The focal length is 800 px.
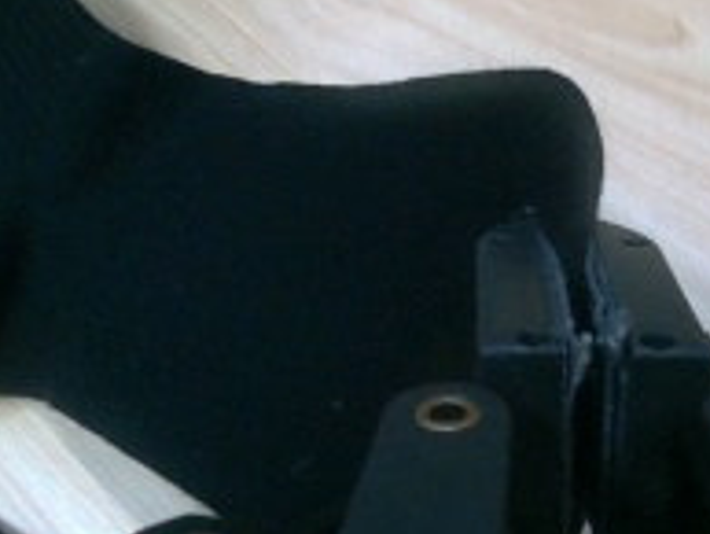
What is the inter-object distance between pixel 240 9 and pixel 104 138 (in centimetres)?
7.1

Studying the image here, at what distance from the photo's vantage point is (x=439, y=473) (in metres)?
0.065

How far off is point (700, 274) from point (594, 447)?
0.115 m

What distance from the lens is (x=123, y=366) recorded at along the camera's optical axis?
0.185 m

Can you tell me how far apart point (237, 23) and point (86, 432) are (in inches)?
4.96

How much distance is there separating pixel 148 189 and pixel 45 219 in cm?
2.6

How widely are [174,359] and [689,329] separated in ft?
0.415

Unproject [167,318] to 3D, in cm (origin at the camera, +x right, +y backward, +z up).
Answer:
(-4.0, -18.4, -1.1)

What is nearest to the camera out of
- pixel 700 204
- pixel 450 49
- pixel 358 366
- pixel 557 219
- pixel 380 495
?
pixel 380 495

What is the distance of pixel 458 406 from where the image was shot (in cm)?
7.4

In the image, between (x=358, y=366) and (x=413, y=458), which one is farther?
(x=358, y=366)

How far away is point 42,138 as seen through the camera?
204mm

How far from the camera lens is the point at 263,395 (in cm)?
16.7

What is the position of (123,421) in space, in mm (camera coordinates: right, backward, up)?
(-49, -184, -34)

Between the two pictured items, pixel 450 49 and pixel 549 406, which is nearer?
pixel 549 406

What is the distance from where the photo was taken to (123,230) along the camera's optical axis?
0.648 ft

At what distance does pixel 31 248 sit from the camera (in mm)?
203

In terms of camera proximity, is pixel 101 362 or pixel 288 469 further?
pixel 101 362

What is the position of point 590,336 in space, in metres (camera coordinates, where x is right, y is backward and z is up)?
(0.026, -0.084, -0.008)

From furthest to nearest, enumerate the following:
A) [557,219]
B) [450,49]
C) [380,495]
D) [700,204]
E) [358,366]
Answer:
[450,49]
[700,204]
[358,366]
[557,219]
[380,495]

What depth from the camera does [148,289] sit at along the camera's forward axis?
188 mm

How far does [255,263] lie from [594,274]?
0.325ft

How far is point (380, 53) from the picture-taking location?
23.1cm
